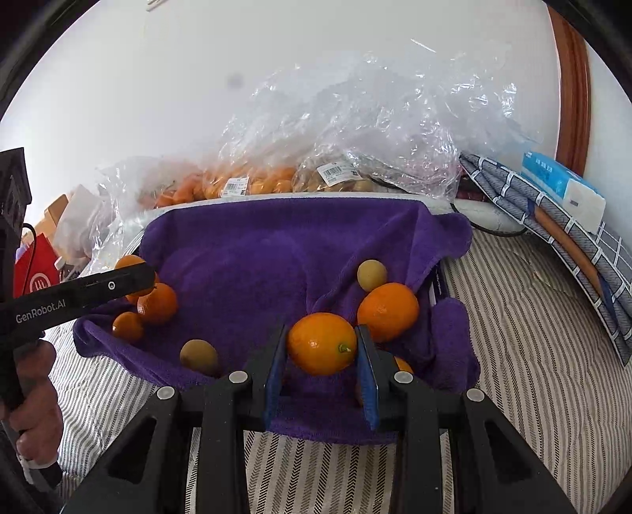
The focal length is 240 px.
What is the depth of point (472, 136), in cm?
19.0
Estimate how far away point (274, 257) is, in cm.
23.4
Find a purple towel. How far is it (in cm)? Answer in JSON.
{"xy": [247, 268], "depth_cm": 23.0}
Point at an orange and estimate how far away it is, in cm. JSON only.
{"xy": [321, 341], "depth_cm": 10.1}
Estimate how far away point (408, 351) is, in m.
0.140
